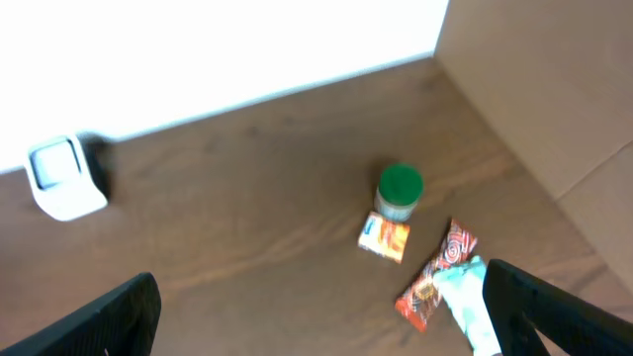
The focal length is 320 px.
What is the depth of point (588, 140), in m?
0.47
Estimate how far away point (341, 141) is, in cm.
63.9
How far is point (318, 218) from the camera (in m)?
0.56
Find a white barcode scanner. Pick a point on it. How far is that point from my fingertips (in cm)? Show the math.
Where the fingertips would meet: at (312, 294), depth ≈ 9.5 cm
White barcode scanner: at (64, 169), depth ≈ 53.7 cm
Forward = object depth - fingertip depth = 53.7 - 9.5 = 44.2 cm
Right of the fingertips ≈ -42.0 cm
Down from the fingertips ≈ -4.7 cm
Straight-line distance = sqrt(forward^2 + right^2 + down^2) = sqrt(44.2^2 + (-42.0)^2 + (-4.7)^2) = 61.2 cm
